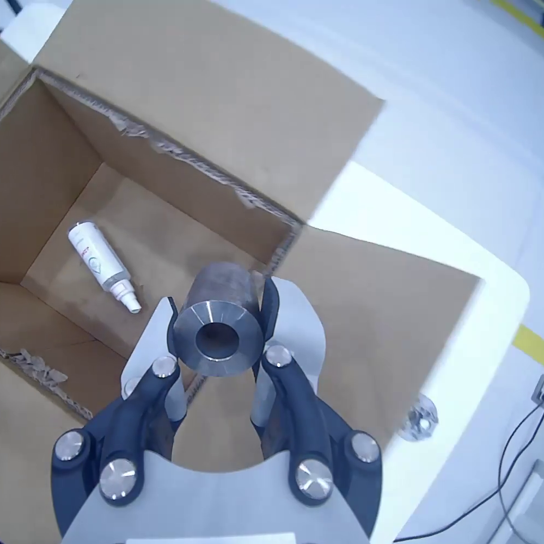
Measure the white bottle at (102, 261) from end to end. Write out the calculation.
True size ≈ 13.6 cm
Edge pixels: (77, 224), (137, 312)
Size in the image = √((137 - 77)² + (312 - 224)²) = 107 px
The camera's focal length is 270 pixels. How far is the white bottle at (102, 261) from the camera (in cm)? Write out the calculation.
Depth = focal length · true size / size in the image = 270 · 13.6 / 107 = 34.3 cm
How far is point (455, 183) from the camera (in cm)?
107.6
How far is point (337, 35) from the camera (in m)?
1.138
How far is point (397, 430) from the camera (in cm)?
13.4
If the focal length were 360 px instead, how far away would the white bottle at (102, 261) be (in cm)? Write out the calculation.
Depth = focal length · true size / size in the image = 360 · 13.6 / 107 = 45.8 cm
